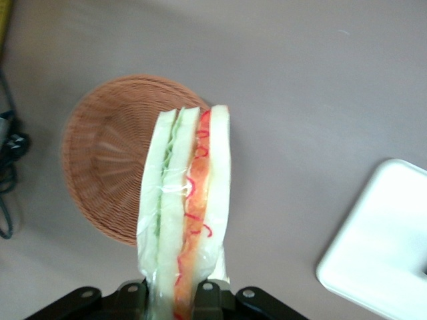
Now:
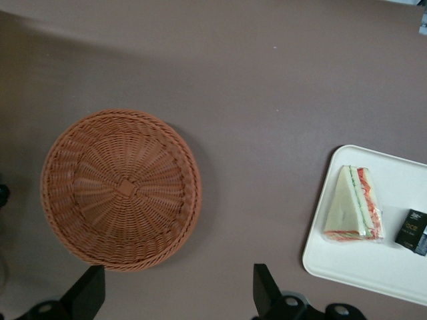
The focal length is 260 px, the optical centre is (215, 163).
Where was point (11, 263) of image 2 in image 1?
[27, 212]
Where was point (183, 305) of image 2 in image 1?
hidden
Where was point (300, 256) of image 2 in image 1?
[315, 266]
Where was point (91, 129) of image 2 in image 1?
[121, 93]
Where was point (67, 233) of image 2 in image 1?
[83, 196]
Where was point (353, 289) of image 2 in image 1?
[364, 308]
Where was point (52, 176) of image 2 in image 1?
[74, 136]
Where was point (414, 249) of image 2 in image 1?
out of view
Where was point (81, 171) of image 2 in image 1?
[105, 135]
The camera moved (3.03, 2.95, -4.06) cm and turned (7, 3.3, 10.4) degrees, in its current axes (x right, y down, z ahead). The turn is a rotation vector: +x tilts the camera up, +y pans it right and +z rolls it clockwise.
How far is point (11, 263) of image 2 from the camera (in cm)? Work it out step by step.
Same point in image 1: (27, 212)
Lens distortion: small
Without the rotation = (27, 212) rotated by (-7, -3.3, -10.4) degrees = (11, 287)
Parallax in y = 287 - 263 = 24 px
Pixels from centre = 287 - 163 = 124 px
Depth = (focal length * move down - pixels from centre * move ahead) / parallax = (260 * 2.95 - 124 * (-4.06)) / 24 = (767 - (-503.44)) / 24 = 1270.44 / 24 = 52.9 cm
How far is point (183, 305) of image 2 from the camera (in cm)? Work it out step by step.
Same point in image 1: hidden, so can't triangulate
Depth ~ 52.2 cm
